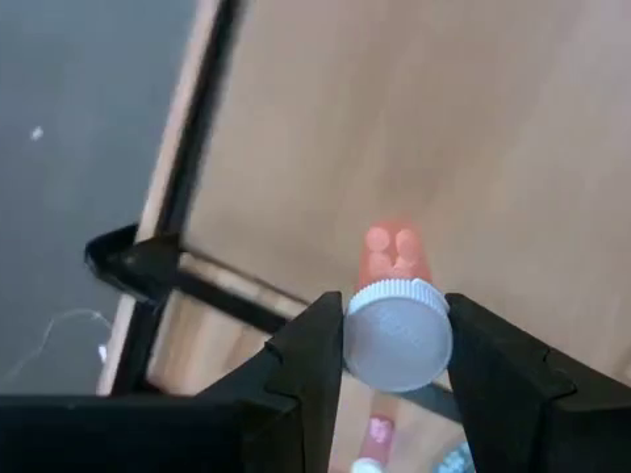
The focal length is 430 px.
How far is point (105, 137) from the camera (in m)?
1.28
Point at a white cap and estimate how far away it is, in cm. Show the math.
Pixel: (398, 330)
Edges: (397, 280), (397, 390)
Size in the image = 390 − 280 = 110 px
True size ≈ 2.5 cm
Distance from the camera = focal length × true size ÷ size in the image = 430 × 2.5 ÷ 110 = 9.8 cm
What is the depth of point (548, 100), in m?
0.28
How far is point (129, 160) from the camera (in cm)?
128.4
